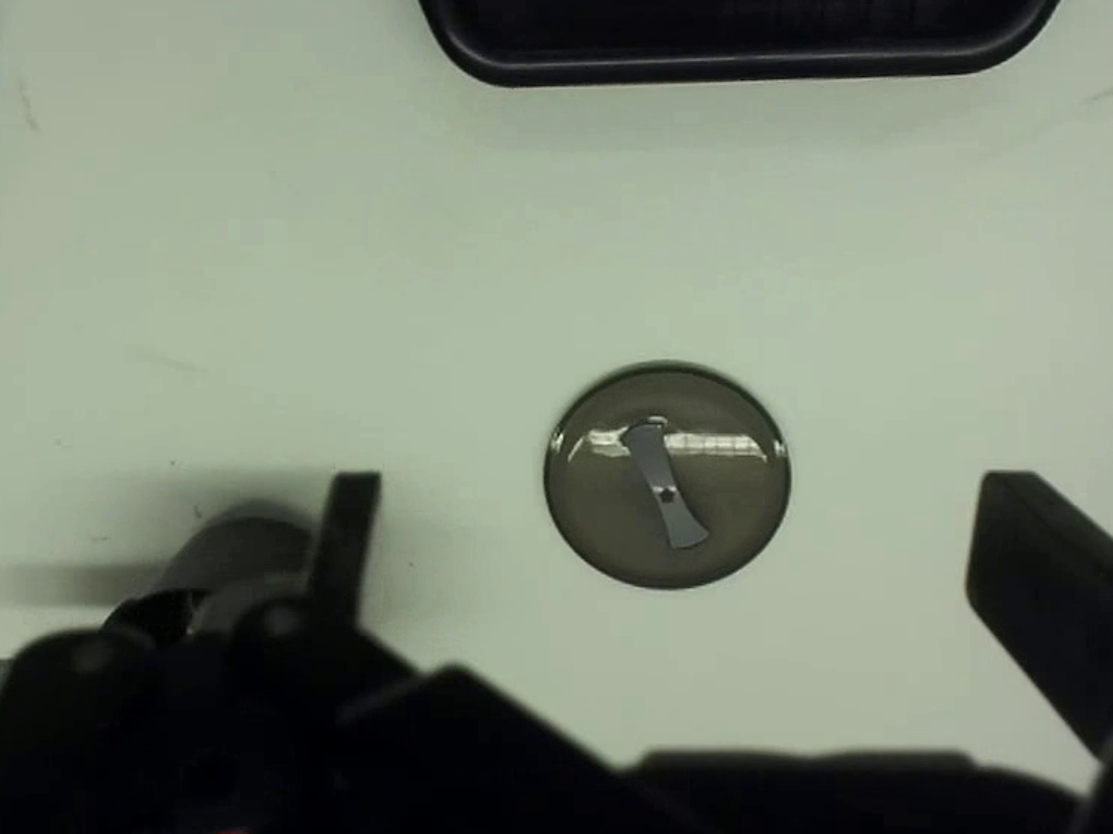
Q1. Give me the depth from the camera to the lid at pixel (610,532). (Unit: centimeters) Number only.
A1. 52.4

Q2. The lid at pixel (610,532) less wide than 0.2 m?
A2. yes

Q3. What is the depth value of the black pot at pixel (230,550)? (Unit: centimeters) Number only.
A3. 50.4

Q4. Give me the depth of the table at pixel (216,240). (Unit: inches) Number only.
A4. 20.0

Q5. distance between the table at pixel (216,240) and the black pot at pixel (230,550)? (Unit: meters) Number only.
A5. 0.144

